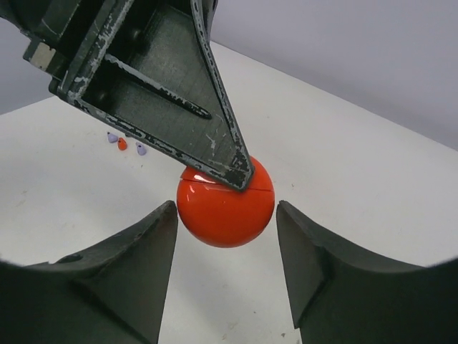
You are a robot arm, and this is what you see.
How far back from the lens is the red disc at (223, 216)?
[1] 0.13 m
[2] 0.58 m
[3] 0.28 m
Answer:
1
